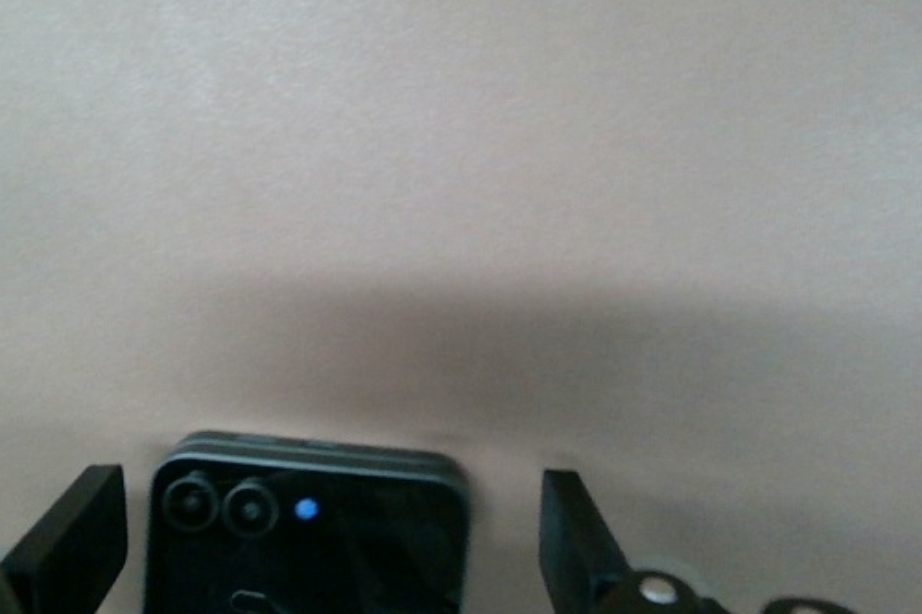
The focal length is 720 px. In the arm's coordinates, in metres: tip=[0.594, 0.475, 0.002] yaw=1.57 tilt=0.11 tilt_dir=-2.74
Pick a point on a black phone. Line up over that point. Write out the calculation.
Black phone: at (305, 559)
Spot straight below the gripper: (339, 487)
Offset right in the image ≈ -0.008 m
Offset up in the image ≈ -0.013 m
Image right, in the arm's axes = (cos(yaw), sin(yaw)) = (cos(1.57), sin(1.57)) = (0.001, 1.000)
Image up, in the arm's axes = (-sin(yaw), cos(yaw)) = (-1.000, 0.001)
Move = offset right × image right + offset up × image up = -0.008 × (0.001, 1.000) + (-0.013) × (-1.000, 0.001) = (0.013, -0.008) m
Target = tip + move = (0.594, 0.475) + (0.013, -0.008) = (0.607, 0.467) m
Length of the move = √(0.013² + (-0.008)²) = 0.015 m
Lined up before moving (within 0.02 m)? 0.015 < 0.02, so yes
